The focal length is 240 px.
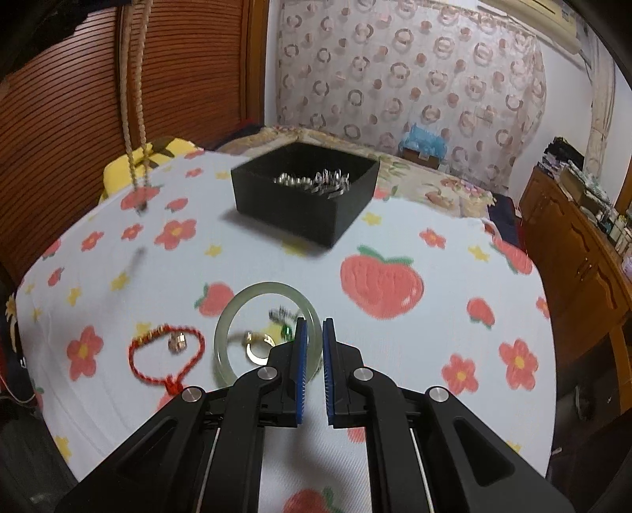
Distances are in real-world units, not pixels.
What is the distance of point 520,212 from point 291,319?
2279mm

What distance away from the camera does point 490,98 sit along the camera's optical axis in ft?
3.72

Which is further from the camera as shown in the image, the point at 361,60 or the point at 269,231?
the point at 361,60

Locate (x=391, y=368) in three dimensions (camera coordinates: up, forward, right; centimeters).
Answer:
(-7.2, 15.6, 5.4)

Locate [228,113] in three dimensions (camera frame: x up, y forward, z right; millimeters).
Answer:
(812, 1053, -458)

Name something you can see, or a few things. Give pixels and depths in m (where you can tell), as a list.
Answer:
- pale green jade bangle (229, 315)
- box (304, 193): 0.207 m
- red cord bracelet (166, 355)
- strawberry-print cloth (395, 355): 0.163 m
- gold ring (256, 347)

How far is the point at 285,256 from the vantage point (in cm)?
22.8

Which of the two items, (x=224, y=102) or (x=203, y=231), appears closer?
(x=203, y=231)

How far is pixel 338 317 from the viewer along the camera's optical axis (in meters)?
0.18

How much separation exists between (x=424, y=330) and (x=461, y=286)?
2.94 inches

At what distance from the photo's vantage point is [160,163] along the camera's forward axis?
1.923ft

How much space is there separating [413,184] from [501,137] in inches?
47.27

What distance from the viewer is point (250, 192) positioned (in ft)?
0.79

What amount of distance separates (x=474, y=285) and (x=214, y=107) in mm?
1281

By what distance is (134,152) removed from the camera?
528mm

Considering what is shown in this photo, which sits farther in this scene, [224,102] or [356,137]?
[356,137]

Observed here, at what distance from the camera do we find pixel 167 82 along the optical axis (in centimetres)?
63.4

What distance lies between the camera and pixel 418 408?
6.4 centimetres
